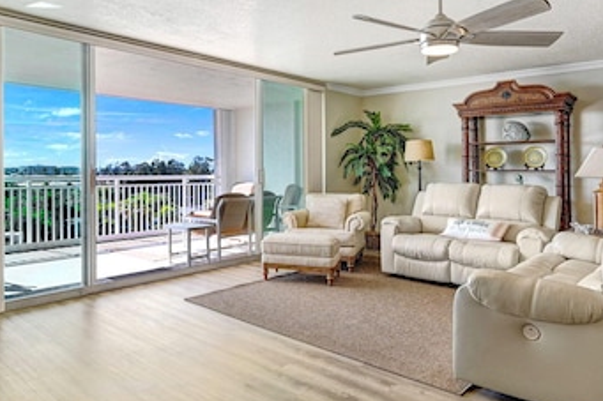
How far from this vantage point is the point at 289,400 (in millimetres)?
2416

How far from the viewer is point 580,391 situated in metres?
2.36

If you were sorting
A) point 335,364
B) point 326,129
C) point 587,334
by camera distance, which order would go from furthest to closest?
point 326,129, point 335,364, point 587,334

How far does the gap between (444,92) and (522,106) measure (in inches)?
48.8

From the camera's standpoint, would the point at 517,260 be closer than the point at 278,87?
Yes

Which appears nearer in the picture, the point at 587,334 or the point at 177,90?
the point at 587,334

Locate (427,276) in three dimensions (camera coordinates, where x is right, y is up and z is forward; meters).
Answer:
(1.22, -0.75, 4.97)

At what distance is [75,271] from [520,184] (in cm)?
502

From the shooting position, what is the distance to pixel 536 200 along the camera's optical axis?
520cm

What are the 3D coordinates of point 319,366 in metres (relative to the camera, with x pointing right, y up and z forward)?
(0.08, -0.97, 2.85)

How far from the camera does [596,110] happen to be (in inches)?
225

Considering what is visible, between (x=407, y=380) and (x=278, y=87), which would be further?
(x=278, y=87)

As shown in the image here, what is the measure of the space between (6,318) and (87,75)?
7.05 ft

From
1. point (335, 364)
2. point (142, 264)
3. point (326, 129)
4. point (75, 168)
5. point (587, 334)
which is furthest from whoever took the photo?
point (326, 129)

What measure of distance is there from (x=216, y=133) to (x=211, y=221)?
3.86 m

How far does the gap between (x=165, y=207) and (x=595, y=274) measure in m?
6.33

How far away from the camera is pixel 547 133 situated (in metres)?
5.90

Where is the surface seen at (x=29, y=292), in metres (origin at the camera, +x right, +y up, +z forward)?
(-2.34, -0.78, 3.82)

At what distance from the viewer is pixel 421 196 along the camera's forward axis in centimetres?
598

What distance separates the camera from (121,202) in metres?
7.30

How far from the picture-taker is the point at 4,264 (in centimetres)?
356

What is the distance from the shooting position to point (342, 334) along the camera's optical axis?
132 inches

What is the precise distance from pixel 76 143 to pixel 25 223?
122cm
